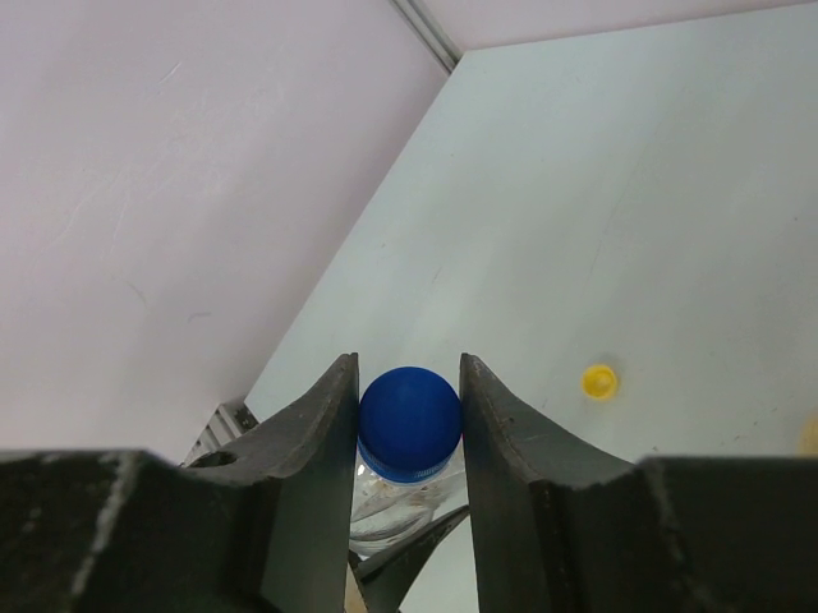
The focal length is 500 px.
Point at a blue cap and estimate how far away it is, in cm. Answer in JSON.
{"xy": [410, 431], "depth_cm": 13.1}
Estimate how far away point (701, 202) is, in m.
0.456
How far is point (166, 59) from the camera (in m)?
0.658
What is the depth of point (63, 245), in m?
0.655
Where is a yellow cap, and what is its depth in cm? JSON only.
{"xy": [601, 383], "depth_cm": 43.4}
